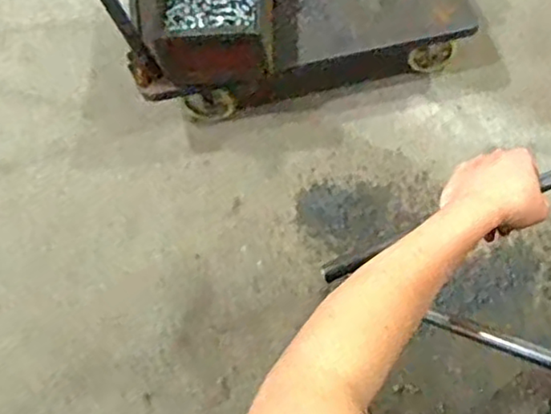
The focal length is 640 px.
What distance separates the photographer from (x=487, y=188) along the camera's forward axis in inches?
19.05

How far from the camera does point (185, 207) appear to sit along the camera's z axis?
5.530 feet

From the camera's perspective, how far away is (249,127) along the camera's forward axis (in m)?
1.762

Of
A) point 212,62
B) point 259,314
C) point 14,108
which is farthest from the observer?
point 14,108

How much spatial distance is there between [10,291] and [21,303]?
0.051m

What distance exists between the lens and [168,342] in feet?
4.926

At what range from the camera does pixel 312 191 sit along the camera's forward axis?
5.413ft

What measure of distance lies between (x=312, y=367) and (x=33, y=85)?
180.5cm

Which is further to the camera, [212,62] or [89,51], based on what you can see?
[89,51]

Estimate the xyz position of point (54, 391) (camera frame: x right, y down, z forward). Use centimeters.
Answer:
(-43.8, 37.9, 148.8)

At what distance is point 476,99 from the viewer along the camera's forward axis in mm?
1720

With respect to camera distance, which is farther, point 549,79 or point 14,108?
point 14,108

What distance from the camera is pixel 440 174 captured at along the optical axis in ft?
5.184

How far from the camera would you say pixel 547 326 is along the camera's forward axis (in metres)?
1.382

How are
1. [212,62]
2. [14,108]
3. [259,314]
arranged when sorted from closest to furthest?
[259,314]
[212,62]
[14,108]

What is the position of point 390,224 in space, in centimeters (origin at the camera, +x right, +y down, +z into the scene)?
(28.4, 4.2, 154.1)

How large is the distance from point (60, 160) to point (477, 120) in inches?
43.44

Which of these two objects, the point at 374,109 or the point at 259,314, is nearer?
the point at 259,314

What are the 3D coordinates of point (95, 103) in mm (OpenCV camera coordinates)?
(-473, -287, 1893)

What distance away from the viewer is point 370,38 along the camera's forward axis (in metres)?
1.599

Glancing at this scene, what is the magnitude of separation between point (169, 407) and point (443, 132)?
0.926 m

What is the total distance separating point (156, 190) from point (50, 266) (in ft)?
0.960

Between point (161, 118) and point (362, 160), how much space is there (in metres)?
0.561
